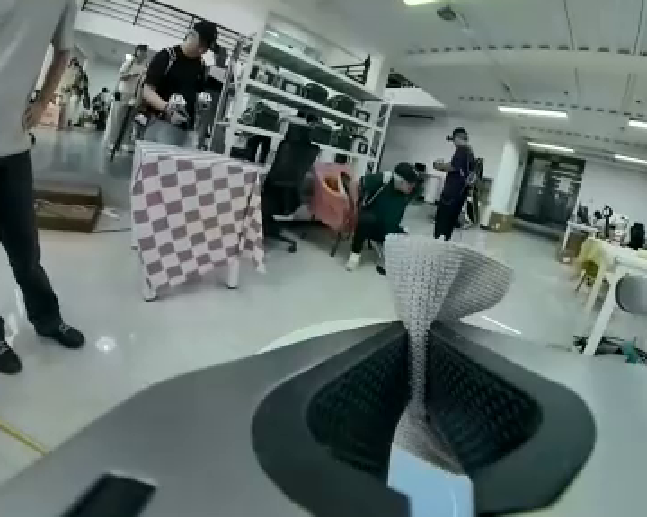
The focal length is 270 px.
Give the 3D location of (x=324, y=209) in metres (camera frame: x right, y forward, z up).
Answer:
(0.000, 2.598, 0.460)

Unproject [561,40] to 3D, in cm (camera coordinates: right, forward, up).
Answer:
(231.9, 144.8, 216.9)

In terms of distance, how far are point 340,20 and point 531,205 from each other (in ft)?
16.850

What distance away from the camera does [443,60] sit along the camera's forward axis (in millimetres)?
2788

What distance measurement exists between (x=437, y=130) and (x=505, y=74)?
2422 mm

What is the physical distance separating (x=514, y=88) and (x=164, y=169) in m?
4.631

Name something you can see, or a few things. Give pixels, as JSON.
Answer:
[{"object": "cloth", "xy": [441, 284]}]

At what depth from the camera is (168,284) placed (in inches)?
57.43

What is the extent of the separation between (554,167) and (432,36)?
13.035 feet

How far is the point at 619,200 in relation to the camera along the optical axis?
11.264ft

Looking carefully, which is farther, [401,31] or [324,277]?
[401,31]

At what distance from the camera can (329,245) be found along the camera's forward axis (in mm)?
2787

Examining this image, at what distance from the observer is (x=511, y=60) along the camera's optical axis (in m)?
2.105

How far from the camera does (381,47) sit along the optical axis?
3.056m

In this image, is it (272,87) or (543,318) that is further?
(272,87)

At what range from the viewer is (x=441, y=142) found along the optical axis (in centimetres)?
512.9

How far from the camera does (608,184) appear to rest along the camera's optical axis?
3518mm

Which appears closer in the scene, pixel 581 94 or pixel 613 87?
pixel 613 87
